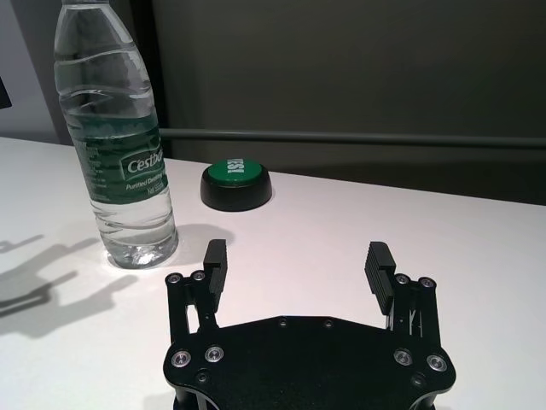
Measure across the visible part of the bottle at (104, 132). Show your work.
Physical size ≈ 5.7 cm
Edges: (74, 141), (156, 119)
Apparent size = √((156 − 74)² + (141 − 119)²) = 85 px
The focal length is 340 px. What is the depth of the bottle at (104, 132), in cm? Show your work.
Depth = focal length × physical size ÷ apparent size = 340 × 5.7 ÷ 85 = 22.8 cm
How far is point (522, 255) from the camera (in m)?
0.304
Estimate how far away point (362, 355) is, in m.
0.100
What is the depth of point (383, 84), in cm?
80.2
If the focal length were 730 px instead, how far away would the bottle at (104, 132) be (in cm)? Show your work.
Depth = focal length × physical size ÷ apparent size = 730 × 5.7 ÷ 85 = 49.0 cm
